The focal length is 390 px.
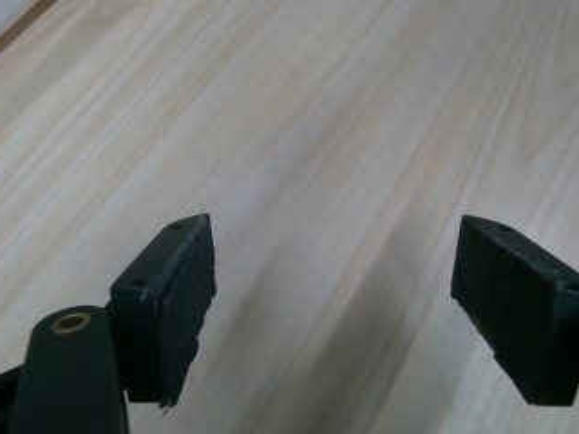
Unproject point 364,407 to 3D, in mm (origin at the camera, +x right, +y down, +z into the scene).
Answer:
(23, 57, 116)

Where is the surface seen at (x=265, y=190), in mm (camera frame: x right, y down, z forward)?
(-9, -9, 141)

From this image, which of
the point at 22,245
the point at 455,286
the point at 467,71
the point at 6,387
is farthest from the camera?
the point at 467,71

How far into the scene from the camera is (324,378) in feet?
0.391

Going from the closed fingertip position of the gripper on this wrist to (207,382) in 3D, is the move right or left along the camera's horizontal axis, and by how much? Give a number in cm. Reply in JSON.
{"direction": "left", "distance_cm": 3.8}

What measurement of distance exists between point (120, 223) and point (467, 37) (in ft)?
0.521

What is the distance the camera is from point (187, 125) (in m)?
0.151

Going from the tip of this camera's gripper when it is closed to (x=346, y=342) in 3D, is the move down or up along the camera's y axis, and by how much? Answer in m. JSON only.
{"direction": "down", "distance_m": 0.032}

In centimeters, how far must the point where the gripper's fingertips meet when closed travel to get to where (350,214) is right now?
2.7

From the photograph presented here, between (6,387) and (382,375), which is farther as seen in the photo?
(382,375)

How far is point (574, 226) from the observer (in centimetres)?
13.5

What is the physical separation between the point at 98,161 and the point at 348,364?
0.371 ft

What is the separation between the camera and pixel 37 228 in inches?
5.40

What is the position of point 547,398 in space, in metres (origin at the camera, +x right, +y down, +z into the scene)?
(0.047, 0.033, 0.070)

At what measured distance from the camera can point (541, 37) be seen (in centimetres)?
16.5

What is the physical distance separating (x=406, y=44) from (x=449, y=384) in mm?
132

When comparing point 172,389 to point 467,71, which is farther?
point 467,71

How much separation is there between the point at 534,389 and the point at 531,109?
122mm

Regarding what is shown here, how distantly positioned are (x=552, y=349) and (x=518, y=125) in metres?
0.110

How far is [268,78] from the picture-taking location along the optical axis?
158 mm

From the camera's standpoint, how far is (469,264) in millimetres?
91

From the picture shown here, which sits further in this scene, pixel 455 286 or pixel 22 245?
pixel 22 245

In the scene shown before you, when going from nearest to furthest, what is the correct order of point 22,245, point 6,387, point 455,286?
point 6,387 → point 455,286 → point 22,245

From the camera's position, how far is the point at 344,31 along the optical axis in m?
0.167

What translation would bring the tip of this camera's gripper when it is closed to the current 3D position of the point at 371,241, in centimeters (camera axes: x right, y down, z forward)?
(1.5, 0.1, 2.1)

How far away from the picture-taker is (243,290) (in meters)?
0.129

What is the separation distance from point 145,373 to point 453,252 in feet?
0.341
